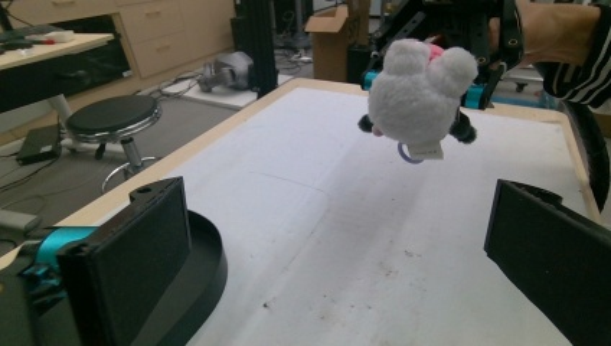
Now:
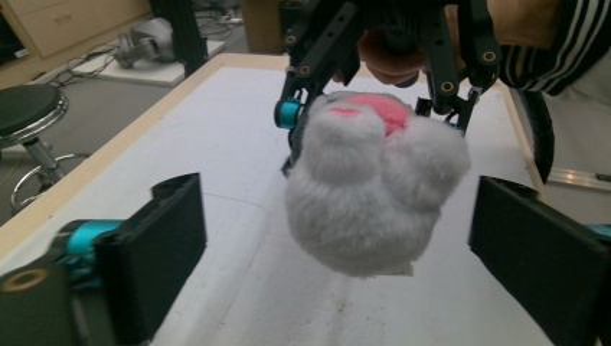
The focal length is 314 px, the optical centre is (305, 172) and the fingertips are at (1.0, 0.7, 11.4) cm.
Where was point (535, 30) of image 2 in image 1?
[574, 48]
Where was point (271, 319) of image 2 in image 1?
[327, 272]
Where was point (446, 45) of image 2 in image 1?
[483, 36]
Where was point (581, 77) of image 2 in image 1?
out of view
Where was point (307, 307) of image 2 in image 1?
[358, 268]
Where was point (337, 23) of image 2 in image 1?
[411, 24]
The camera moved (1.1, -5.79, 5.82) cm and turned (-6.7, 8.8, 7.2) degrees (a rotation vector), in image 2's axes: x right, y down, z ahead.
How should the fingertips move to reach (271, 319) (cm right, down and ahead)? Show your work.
Match in image 1: (327, 272)
Lens distortion: small
With the camera's turn undone = (327, 272) rotated by (6.7, -8.8, -7.2) degrees = (289, 232)
Parallax in y = 232 − 319 = -87 px
Pixels from centre = 232 − 172 = 60 px
Depth = (focal length × move down − pixels from centre × move ahead) / parallax = (314 × (-5.79) − 60 × 5.82) / (-87) = (-1818.06 − 349.2) / (-87) = -2167.26 / (-87) = 24.9 cm
Right of the camera = (x − centre x) × depth / focal length = (271 − 305) × 24.9 / 314 = -2.7 cm
Down from the camera = (y − centre y) × depth / focal length = (319 − 172) × 24.9 / 314 = 11.7 cm
From the fingertips = (right, down, depth) − fingertips = (-2.7, 11.7, 24.9) − (1.0, 0.7, 11.4) = (-3.7, 11.0, 13.5) cm
If I closed now, would that point be between the fingertips? no
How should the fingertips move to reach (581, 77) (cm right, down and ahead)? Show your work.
Match in image 1: out of view, so can't triangulate
Depth ≈ 22.8 cm
Right of the camera ≈ 20.2 cm
Down from the camera ≈ -7.0 cm
From the fingertips = (right, down, depth) − fingertips = (20.2, -7.0, 22.8) − (1.0, 0.7, 11.4) = (19.2, -7.7, 11.4) cm
If I closed now, would that point be between the fingertips? no
